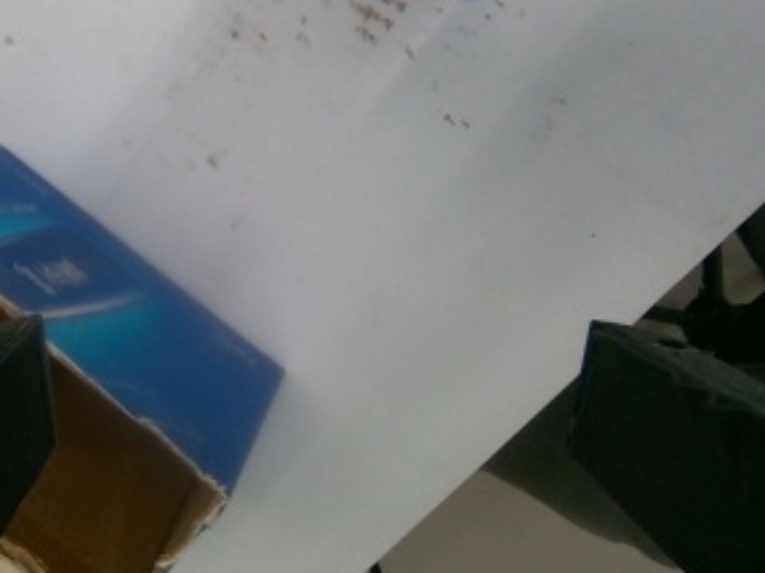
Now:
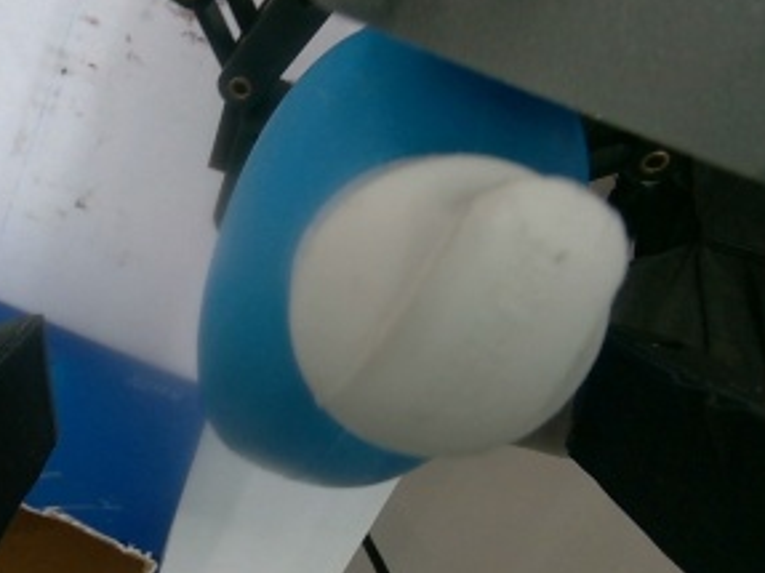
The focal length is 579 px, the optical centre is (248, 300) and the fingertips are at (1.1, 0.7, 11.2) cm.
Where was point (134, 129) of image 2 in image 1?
[283, 105]
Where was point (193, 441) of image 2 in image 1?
[265, 404]
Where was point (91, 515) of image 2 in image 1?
[178, 437]
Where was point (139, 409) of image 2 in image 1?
[222, 361]
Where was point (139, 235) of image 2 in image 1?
[258, 205]
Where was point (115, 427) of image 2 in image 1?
[201, 370]
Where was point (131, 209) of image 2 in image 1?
[258, 178]
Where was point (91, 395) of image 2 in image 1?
[181, 334]
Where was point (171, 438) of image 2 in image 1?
[245, 396]
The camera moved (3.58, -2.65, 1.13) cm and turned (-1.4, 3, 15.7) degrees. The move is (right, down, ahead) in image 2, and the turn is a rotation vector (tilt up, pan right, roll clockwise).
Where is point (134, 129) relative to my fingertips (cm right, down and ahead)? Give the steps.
Same point in image 1: (283, 105)
Lens distortion: small
With the camera's turn undone = (283, 105) rotated by (1.4, -3, -15.7) degrees = (197, 91)
Shift in x = 197 - 134 = 63 px
Pixels from centre = 197 - 248 = -51 px
Depth = (focal length * move right - pixels from centre * move ahead) / shift = (579 * 3.58 - (-51) * 1.13) / 63 = (2072.82 - (-57.63)) / 63 = 2130.45 / 63 = 33.8 cm
Right of the camera = (x - centre x) * depth / focal length = (134 - 248) * 33.8 / 579 = -6.7 cm
Down from the camera = (y - centre y) * depth / focal length = (129 - 300) * 33.8 / 579 = -10.0 cm
From the fingertips = (right, down, depth) - fingertips = (-6.7, -10.0, 33.8) - (1.1, 0.7, 11.2) = (-7.8, -10.7, 22.6) cm
Is that point where the fingertips would close? no
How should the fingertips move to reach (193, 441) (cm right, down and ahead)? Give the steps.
Same point in image 1: (265, 404)
Lens distortion: small
With the camera's turn undone = (265, 404) rotated by (1.4, -3, -15.7) degrees = (260, 385)
Shift in x = 260 - 193 = 67 px
Pixels from centre = 260 - 248 = 12 px
Depth = (focal length * move right - pixels from centre * move ahead) / shift = (579 * 3.58 - 12 * 1.13) / 67 = (2072.82 - 13.56) / 67 = 2059.26 / 67 = 30.7 cm
Right of the camera = (x - centre x) * depth / focal length = (193 - 248) * 30.7 / 579 = -2.9 cm
Down from the camera = (y - centre y) * depth / focal length = (441 - 300) * 30.7 / 579 = 7.5 cm
From the fingertips = (right, down, depth) - fingertips = (-2.9, 7.5, 30.7) - (1.1, 0.7, 11.2) = (-4.0, 6.8, 19.5) cm
Is that point where the fingertips would close? no
